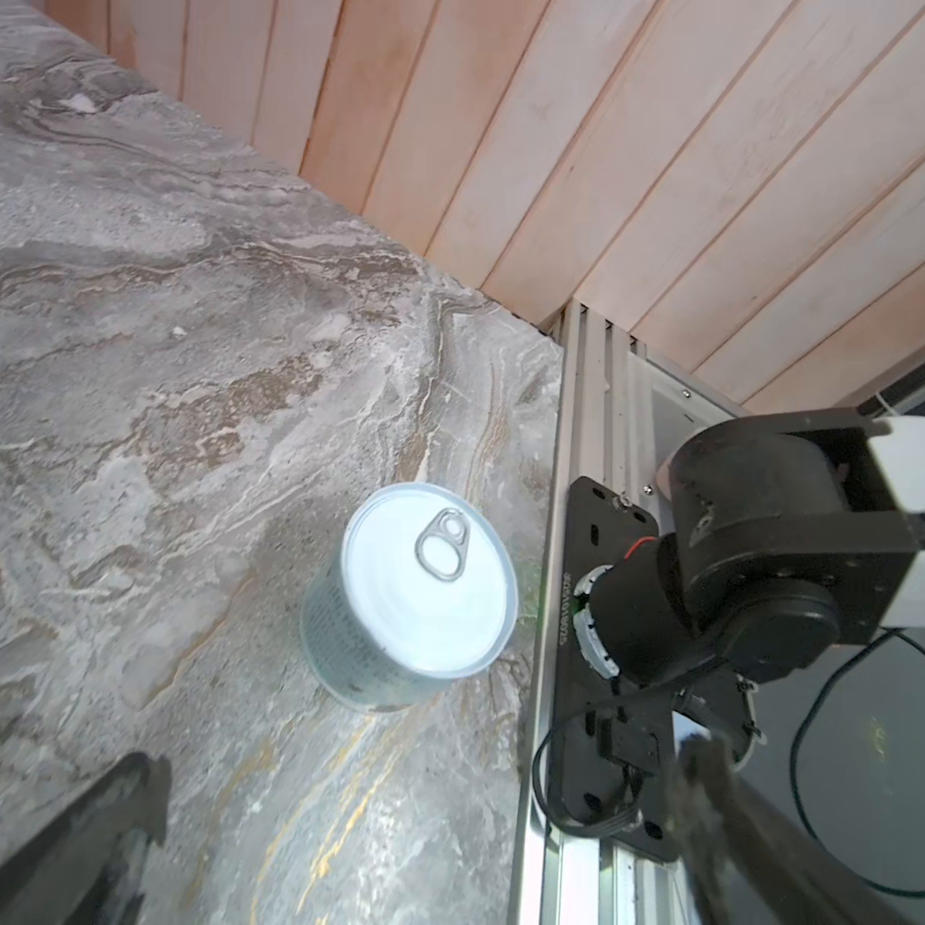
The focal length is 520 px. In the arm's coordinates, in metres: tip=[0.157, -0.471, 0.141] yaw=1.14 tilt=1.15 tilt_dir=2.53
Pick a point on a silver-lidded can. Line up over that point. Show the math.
Silver-lidded can: at (413, 592)
Where the gripper would land: (270, 841)
Error right in the picture: about 0.031 m
Error up in the picture: about 0.069 m
Picture right, in the arm's axes = (cos(yaw), sin(yaw)) = (cos(1.14), sin(1.14)) = (0.418, 0.909)
Picture up, in the arm's axes = (-sin(yaw), cos(yaw)) = (-0.909, 0.418)
Move = error right * picture right + error up * picture up = 0.031 * (0.418, 0.909) + 0.069 * (-0.909, 0.418) = (-0.050, 0.057) m
Goal = tip + move = (0.157, -0.471) + (-0.050, 0.057) = (0.107, -0.414) m
Length of the move = sqrt((-0.050)^2 + 0.057^2) = 0.076 m
Lined up to begin with (within 0.02 m)? 0.076 >= 0.02, so no
